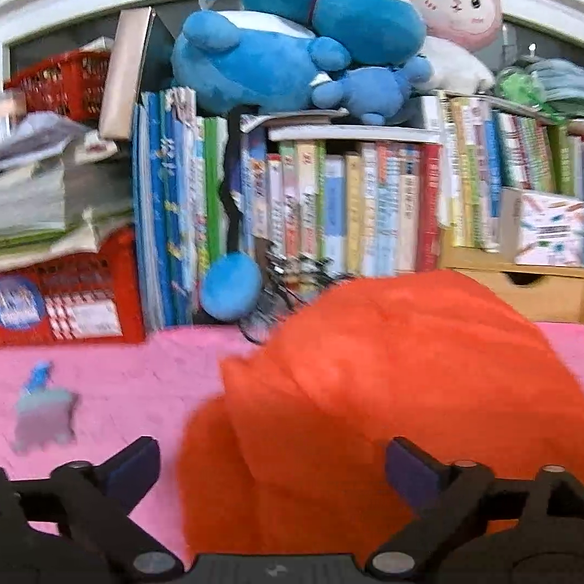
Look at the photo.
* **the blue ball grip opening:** 6.3 centimetres
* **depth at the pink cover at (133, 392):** 38.4 centimetres
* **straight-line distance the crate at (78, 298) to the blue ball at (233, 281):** 19.2 centimetres
